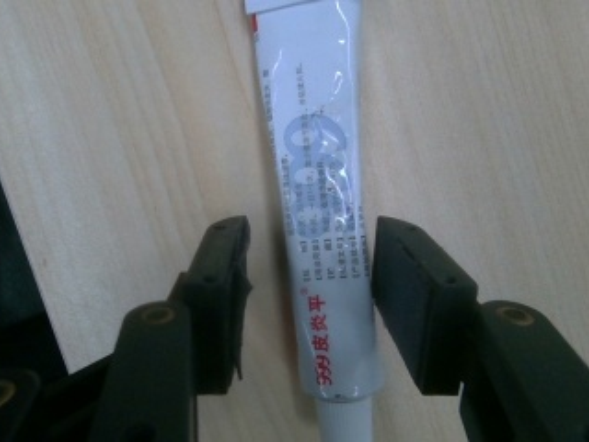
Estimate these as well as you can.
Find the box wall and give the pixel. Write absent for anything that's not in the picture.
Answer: absent
